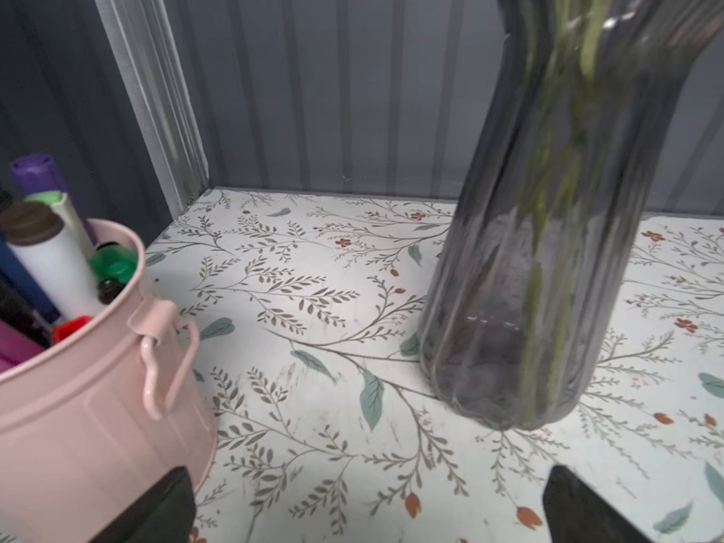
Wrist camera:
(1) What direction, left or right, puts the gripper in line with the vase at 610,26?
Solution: right
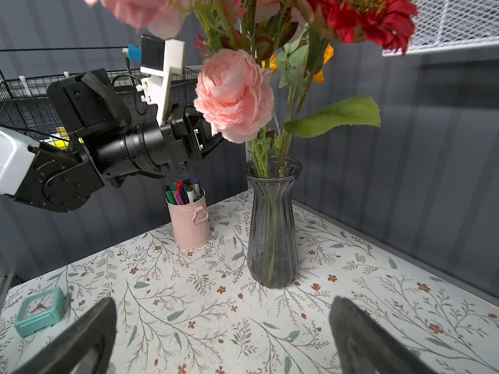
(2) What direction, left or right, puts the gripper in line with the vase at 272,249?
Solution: right
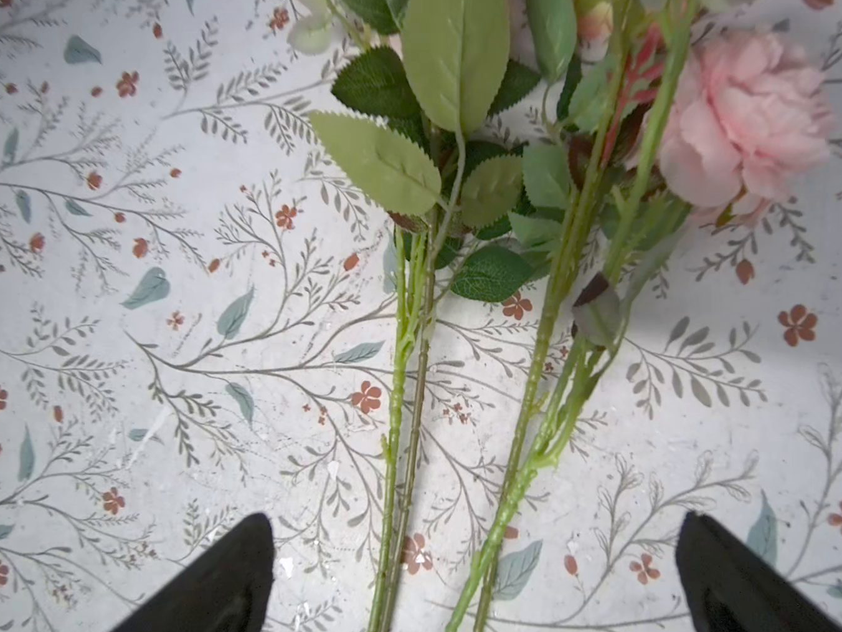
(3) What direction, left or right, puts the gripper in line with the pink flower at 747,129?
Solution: right
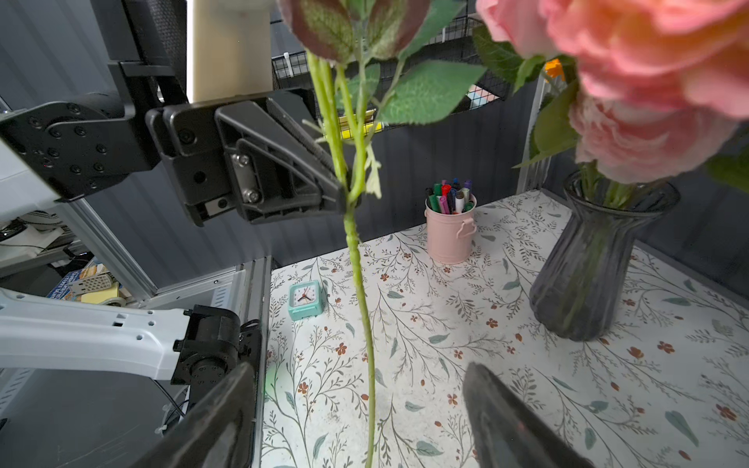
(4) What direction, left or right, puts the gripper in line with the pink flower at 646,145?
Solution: right
